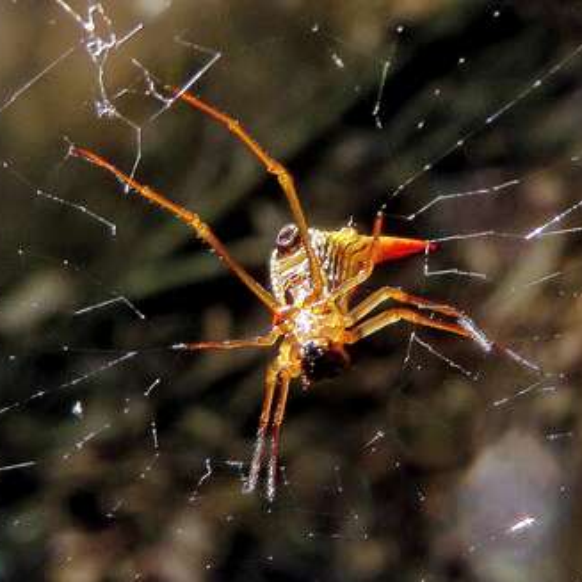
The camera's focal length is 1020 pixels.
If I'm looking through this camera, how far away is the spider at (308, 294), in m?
Maybe 0.043 m.
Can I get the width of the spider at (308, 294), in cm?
My estimate is 1.3 cm.
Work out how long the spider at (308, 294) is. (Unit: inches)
My estimate is 0.9 in.
